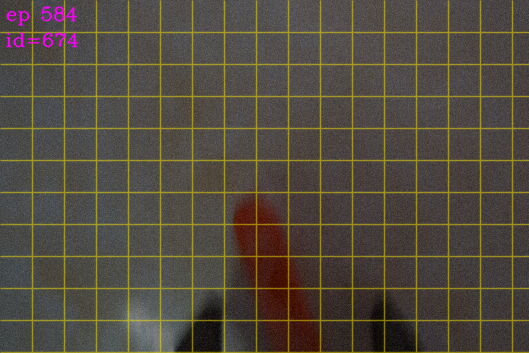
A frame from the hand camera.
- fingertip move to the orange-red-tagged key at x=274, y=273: 0 centimetres to the left / 1 centimetre up / 1 centimetre forward.
